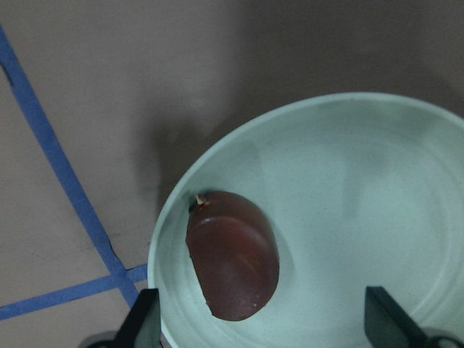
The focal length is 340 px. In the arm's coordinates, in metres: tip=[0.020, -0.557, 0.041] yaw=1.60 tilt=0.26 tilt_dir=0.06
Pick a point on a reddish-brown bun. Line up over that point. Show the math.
Reddish-brown bun: at (233, 264)
Where the gripper would land: (259, 294)
Gap right in the picture: about -0.012 m
Gap up in the picture: about 0.017 m
Picture right, in the arm's axes = (cos(yaw), sin(yaw)) = (cos(1.60), sin(1.60)) = (-0.029, 1.000)
Picture up, in the arm's axes = (-sin(yaw), cos(yaw)) = (-1.000, -0.029)
Move = gap right * picture right + gap up * picture up = -0.012 * (-0.029, 1.000) + 0.017 * (-1.000, -0.029) = (-0.017, -0.012) m
Goal = tip + move = (0.020, -0.557) + (-0.017, -0.012) = (0.003, -0.569) m
Distance to move = sqrt((-0.017)^2 + (-0.012)^2) = 0.021 m
Lined up to begin with (within 0.02 m)? 0.021 >= 0.02, so no
